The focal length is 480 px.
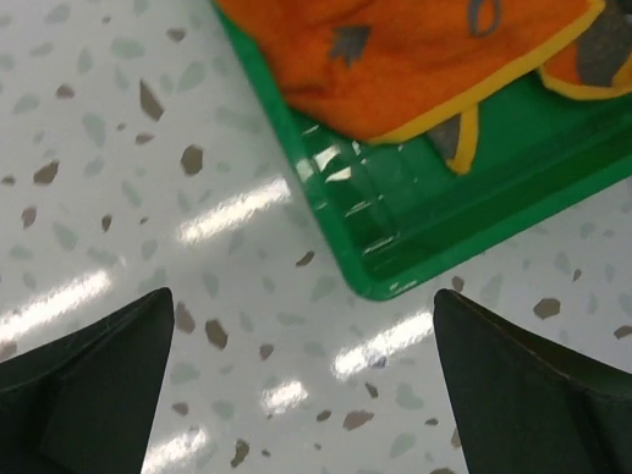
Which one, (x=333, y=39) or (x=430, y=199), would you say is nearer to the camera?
(x=333, y=39)

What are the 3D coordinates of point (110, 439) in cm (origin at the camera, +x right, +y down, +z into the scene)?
(-4.2, 4.1, 9.5)

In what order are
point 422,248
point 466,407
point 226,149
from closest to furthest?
1. point 466,407
2. point 422,248
3. point 226,149

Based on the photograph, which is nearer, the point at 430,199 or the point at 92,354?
the point at 92,354

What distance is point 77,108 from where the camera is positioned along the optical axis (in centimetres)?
29.7

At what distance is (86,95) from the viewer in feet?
0.976

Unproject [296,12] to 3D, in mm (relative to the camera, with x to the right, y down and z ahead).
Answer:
(-11, -128, 275)

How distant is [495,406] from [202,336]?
0.241 metres

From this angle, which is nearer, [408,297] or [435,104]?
[435,104]

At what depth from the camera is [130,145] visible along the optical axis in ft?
0.986

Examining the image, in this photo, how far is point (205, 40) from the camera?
30.3cm

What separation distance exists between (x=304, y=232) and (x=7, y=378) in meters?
0.239

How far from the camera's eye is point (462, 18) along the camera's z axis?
0.281 meters

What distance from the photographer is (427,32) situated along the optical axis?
0.930 ft

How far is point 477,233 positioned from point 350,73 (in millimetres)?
122

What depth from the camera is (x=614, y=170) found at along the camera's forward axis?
26.5 centimetres

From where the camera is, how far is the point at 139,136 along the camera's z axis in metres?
0.301

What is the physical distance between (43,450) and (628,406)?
83 millimetres

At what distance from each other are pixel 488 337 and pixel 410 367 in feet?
0.751

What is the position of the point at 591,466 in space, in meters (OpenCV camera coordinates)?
(0.037, 0.031, 0.064)

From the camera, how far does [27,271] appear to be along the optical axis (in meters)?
0.298

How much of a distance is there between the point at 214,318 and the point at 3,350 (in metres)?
0.135

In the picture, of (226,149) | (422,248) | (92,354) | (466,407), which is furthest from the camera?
(226,149)
